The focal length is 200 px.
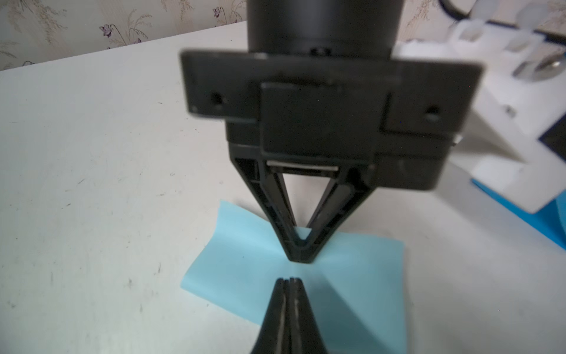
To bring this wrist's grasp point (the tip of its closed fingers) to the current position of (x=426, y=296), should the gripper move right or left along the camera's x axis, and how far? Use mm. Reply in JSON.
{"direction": "right", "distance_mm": 82}

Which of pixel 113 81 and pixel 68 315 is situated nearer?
pixel 68 315

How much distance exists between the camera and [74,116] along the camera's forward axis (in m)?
0.23

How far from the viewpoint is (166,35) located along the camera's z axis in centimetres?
45.0

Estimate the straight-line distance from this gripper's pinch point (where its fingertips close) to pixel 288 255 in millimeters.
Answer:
29

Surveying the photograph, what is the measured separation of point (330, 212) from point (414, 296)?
7.5cm

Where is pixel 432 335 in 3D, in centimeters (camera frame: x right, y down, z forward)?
(7.8, 7.9, 10.5)

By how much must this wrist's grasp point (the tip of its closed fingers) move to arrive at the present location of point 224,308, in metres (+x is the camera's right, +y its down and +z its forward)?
(-0.035, 0.020, 0.017)

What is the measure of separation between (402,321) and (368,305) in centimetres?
1.8

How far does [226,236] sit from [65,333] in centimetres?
9.2

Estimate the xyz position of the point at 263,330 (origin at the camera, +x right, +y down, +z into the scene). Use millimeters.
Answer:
(-7, 48, 66)

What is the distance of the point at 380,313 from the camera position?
110 mm

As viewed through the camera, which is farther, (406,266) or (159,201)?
(159,201)

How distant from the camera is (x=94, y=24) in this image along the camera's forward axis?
379 mm

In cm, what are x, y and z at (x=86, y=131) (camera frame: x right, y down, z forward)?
(-21.4, -4.4, 21.3)

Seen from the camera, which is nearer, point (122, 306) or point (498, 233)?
point (122, 306)

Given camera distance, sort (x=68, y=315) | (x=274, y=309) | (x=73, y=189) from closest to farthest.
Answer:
1. (x=274, y=309)
2. (x=68, y=315)
3. (x=73, y=189)

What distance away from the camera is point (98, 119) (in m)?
0.23

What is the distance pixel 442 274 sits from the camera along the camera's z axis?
0.12 metres

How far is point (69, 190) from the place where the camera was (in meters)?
0.16

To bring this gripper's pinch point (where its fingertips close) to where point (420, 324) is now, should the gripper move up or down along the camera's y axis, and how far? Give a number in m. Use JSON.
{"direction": "down", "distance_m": 0.025}

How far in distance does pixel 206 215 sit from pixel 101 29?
482 millimetres

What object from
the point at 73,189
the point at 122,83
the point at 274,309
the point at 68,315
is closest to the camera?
the point at 274,309

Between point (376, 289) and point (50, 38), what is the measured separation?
0.61 m

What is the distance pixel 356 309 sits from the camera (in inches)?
4.40

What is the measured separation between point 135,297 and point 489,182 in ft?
0.61

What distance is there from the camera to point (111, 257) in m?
0.13
